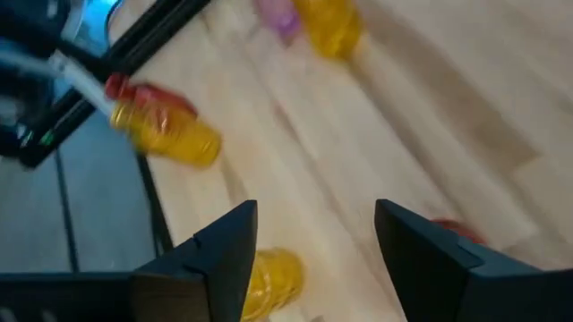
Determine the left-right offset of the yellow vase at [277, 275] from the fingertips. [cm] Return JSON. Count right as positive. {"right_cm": -2.5}
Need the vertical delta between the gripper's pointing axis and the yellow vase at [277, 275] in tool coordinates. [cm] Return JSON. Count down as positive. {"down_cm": 13.9}
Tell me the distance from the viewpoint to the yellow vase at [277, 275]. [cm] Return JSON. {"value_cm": 27.0}
